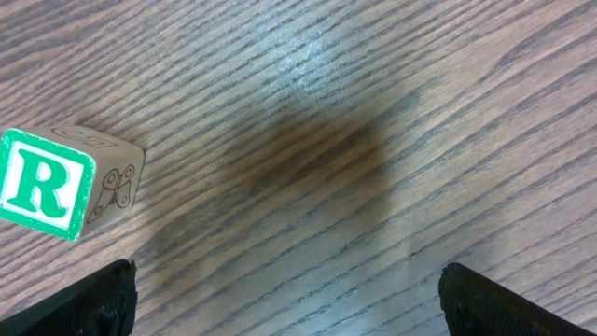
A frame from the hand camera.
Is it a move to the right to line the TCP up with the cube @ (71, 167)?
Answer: no
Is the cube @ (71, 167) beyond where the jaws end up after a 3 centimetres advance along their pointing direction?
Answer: no
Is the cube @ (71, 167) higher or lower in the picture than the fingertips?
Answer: higher
